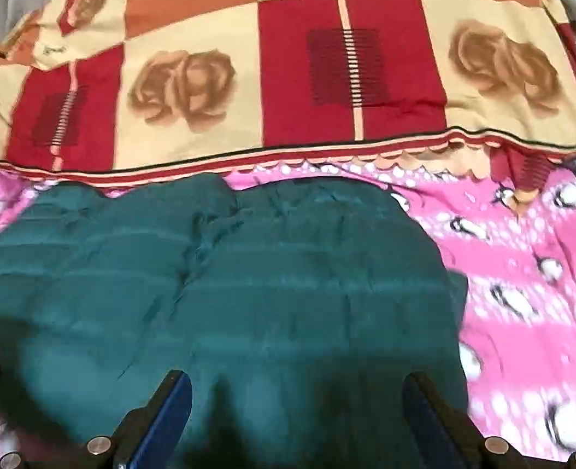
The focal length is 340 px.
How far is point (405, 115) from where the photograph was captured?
458 mm

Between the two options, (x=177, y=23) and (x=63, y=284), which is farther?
(x=177, y=23)

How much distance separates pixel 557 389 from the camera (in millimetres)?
184

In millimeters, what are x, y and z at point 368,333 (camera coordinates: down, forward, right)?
(49, 160, 40)

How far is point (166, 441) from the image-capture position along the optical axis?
0.077 m

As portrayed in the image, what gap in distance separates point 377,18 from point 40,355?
58.9 cm

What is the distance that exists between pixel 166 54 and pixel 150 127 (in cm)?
13.9

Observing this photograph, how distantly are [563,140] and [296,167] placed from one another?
0.421 meters

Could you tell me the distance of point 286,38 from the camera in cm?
47.6

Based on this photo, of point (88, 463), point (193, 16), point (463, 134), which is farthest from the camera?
point (193, 16)

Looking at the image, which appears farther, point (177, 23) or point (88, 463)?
point (177, 23)

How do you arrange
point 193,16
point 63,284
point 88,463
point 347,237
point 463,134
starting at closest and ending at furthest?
point 88,463 → point 63,284 → point 347,237 → point 463,134 → point 193,16

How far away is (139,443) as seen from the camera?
66mm

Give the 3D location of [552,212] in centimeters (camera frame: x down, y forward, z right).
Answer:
(-4.6, 35.4, 35.5)

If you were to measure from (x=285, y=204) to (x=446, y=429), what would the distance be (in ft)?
0.761

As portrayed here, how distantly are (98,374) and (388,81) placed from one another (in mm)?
501

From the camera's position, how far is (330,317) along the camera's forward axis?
16.8 cm

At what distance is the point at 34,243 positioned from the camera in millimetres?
245

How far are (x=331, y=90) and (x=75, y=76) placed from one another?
521 millimetres

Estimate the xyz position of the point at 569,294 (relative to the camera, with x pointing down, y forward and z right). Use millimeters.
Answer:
(52, 279, 317)

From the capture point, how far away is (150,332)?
0.158 metres

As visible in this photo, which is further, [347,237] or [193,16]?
[193,16]

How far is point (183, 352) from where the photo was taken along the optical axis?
0.149 metres
